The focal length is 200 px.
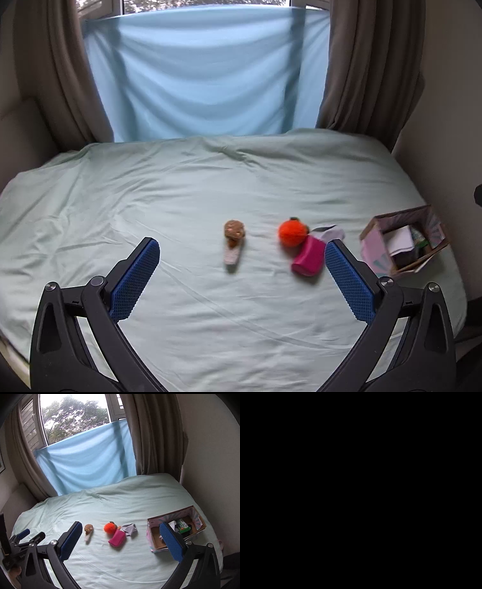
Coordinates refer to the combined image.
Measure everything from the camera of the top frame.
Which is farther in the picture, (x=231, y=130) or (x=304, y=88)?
(x=231, y=130)

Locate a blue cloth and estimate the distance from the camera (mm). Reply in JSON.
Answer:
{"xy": [204, 74], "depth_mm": 835}

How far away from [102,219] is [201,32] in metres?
0.90

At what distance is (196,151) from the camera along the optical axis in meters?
0.78

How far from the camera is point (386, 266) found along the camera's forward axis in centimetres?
37.3

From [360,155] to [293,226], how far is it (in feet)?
1.77

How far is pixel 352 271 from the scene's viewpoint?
3.01 inches

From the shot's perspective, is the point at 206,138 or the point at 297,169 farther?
the point at 206,138

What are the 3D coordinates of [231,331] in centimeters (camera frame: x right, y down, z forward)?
(-2.3, 30.0, 36.3)

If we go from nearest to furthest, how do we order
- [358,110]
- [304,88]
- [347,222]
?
1. [347,222]
2. [358,110]
3. [304,88]

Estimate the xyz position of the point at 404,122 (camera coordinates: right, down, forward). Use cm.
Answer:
(91.4, -39.5, 75.5)

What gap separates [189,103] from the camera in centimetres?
93.9

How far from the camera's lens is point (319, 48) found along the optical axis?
74.0 cm

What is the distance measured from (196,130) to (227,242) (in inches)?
30.73

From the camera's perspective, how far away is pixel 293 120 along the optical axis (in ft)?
3.50

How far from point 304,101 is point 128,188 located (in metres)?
0.98

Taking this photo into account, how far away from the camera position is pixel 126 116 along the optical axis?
37.11 inches

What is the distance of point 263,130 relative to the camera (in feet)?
3.61
